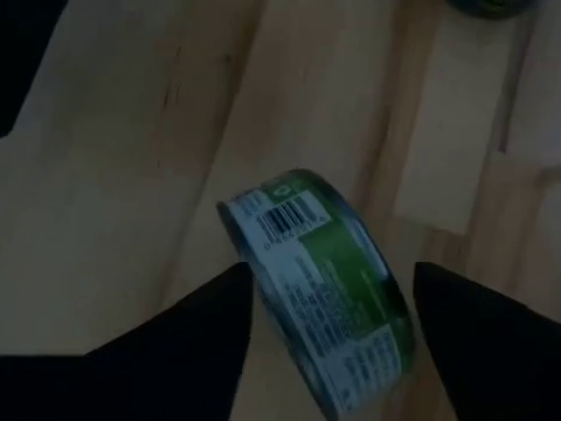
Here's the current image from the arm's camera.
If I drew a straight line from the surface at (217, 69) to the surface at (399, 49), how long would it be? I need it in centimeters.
9.7cm
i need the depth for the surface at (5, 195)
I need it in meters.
0.177m
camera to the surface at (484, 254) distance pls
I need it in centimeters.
19.0cm
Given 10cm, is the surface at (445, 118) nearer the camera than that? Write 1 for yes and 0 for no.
0
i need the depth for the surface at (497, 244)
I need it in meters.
0.191m
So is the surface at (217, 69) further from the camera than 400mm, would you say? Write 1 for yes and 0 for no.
0
